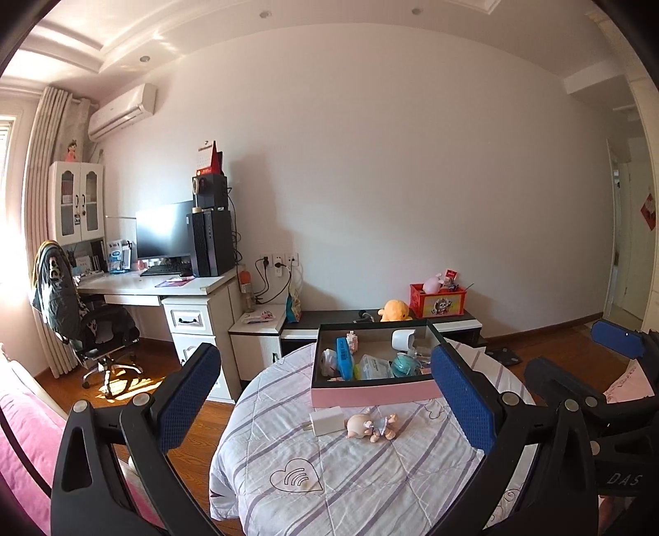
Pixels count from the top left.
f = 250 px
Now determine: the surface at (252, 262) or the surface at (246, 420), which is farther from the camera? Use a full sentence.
Of the surface at (252, 262) and the surface at (246, 420), the more remote from the camera is the surface at (252, 262).
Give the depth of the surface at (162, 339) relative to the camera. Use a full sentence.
The distance from the camera to the surface at (162, 339) is 1.89 m.
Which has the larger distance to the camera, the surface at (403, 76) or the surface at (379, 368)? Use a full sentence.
Between the surface at (379, 368) and the surface at (403, 76), the one that lies farther from the camera is the surface at (403, 76).
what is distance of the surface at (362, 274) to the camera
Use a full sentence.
The distance from the camera to the surface at (362, 274) comes out to 1.65 m.
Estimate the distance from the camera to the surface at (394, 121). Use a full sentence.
The surface at (394, 121) is at a depth of 1.44 m.
